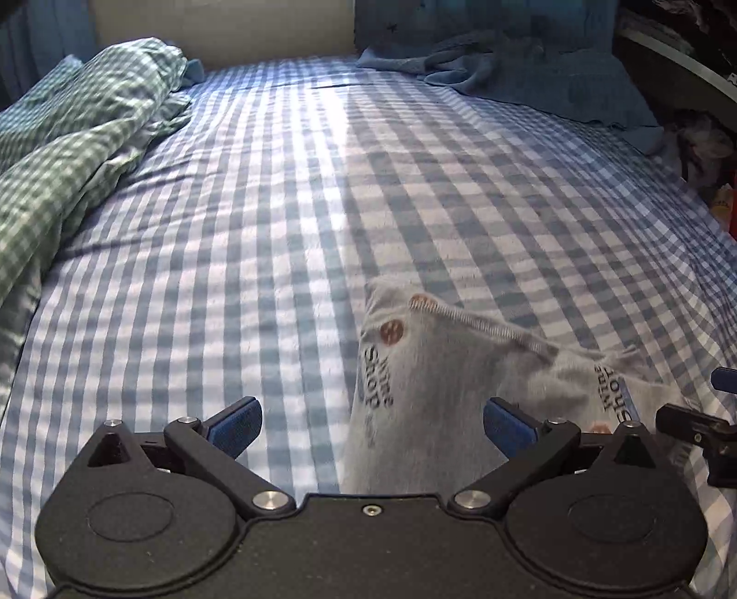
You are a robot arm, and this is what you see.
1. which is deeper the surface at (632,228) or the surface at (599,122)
the surface at (599,122)
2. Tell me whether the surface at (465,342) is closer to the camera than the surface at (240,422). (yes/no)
no
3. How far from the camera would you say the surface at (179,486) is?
approximately 2.2in
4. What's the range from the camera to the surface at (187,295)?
approximately 10.8in
